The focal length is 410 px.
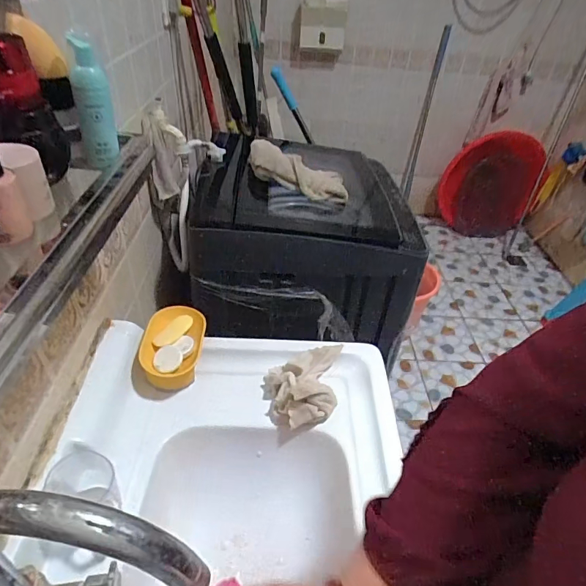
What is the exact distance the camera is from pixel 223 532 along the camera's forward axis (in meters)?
0.615

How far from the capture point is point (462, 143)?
2.474 metres

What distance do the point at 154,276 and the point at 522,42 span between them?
240.4 centimetres

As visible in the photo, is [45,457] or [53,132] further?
[45,457]

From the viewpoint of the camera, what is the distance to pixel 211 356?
721 millimetres

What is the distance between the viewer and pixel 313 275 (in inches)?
35.82

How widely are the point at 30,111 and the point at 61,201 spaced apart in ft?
0.684

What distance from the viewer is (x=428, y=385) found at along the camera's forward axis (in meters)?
1.738

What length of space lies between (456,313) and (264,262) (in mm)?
1621

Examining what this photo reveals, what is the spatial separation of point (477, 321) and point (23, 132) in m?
2.099

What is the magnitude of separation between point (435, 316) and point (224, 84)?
57.78 inches

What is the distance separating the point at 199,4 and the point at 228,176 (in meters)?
0.482

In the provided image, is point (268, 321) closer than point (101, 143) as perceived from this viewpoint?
No

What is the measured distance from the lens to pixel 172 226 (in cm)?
105.1

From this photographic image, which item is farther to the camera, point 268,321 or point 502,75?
point 502,75

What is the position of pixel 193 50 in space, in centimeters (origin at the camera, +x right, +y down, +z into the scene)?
(-29.5, -71.7, 121.9)

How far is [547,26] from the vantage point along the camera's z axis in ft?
7.333

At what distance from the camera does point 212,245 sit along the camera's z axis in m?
0.863

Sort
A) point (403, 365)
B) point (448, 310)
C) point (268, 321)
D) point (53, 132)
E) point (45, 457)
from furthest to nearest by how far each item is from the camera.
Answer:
point (448, 310) → point (403, 365) → point (268, 321) → point (45, 457) → point (53, 132)

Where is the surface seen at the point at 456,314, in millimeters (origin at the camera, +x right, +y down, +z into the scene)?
(871, 115, 2197)

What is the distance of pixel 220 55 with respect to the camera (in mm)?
1229

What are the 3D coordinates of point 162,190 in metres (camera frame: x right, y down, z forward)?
(-0.296, -0.233, 0.933)

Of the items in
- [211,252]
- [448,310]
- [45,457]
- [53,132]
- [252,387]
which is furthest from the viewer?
[448,310]
